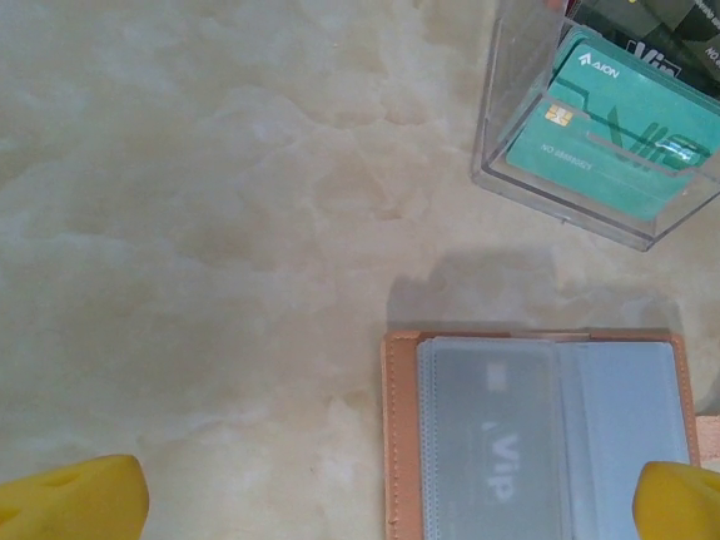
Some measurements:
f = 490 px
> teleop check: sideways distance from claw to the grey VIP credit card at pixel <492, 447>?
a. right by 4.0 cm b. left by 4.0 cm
a
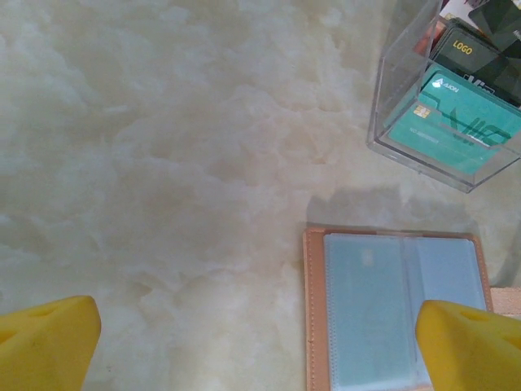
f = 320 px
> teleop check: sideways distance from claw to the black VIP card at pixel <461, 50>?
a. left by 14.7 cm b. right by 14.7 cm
b
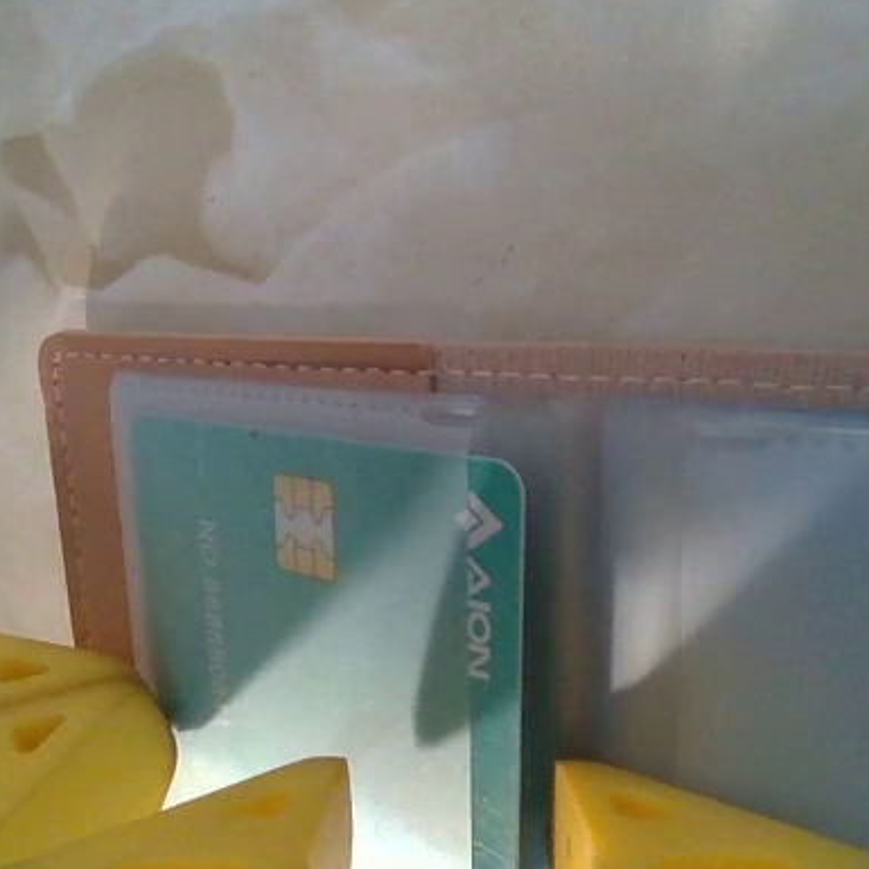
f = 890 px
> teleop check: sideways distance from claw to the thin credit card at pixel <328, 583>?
Left by 1.3 cm.
